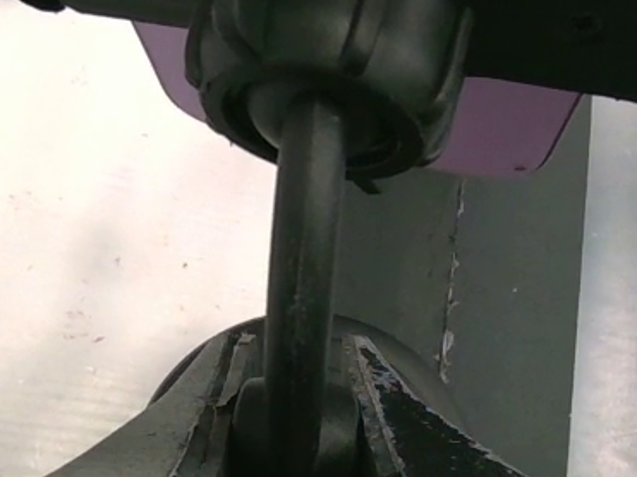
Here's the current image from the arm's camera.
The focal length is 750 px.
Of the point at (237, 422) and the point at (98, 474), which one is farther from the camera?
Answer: The point at (237, 422).
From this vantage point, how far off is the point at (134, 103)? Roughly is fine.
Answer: 35 centimeters.
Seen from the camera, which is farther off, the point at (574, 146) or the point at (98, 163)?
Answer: The point at (574, 146).
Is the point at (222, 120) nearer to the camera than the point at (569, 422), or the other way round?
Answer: The point at (222, 120).
